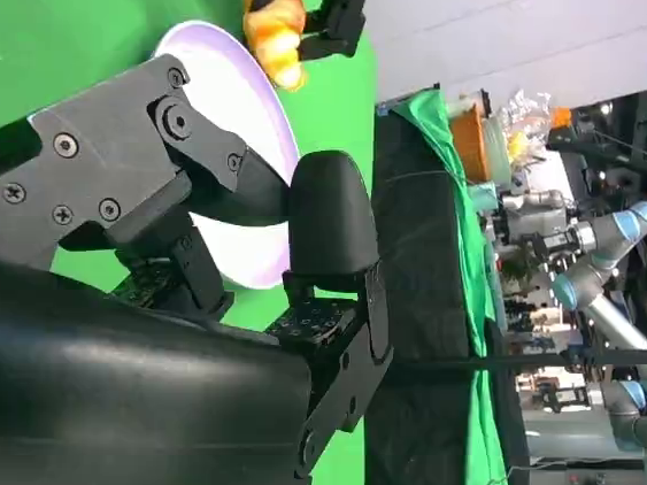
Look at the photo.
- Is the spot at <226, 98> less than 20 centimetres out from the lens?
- nope
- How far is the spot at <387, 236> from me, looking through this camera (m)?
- 1.114 metres
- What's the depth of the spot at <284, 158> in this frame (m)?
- 0.413 metres
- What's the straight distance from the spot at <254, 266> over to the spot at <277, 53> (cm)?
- 18.3 centimetres
